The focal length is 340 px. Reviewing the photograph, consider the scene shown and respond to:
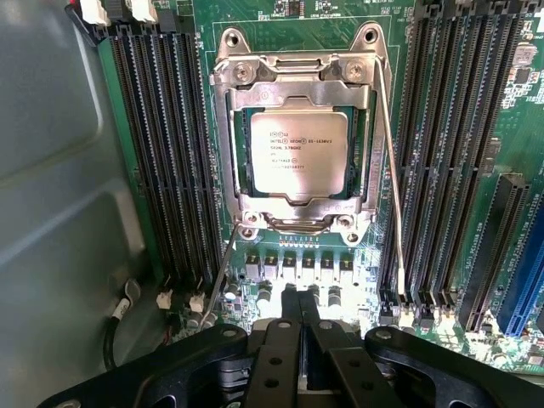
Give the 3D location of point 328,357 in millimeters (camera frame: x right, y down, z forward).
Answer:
(15, 40, 88)

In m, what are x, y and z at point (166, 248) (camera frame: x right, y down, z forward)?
(-0.062, 0.024, 0.197)

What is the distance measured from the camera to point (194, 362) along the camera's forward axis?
0.089 m

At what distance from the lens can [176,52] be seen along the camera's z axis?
145mm

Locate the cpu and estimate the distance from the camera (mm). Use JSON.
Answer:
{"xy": [297, 153], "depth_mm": 152}

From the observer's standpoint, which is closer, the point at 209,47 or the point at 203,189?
the point at 209,47

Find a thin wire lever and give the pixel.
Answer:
(394, 184)

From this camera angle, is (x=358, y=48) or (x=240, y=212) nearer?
(x=358, y=48)

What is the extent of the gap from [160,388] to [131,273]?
0.127 meters

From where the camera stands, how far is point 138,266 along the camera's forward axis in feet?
0.658

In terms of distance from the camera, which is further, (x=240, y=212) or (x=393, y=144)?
(x=240, y=212)

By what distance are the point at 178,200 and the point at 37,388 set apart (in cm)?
10.1

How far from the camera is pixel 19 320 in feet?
0.400

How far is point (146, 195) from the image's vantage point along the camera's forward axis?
0.181m

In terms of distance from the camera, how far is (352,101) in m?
0.139

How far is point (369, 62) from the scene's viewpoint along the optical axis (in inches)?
5.23

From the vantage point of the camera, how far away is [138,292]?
19.7cm

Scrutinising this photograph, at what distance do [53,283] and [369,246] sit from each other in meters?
0.149

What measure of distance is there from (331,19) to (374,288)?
14.0 cm
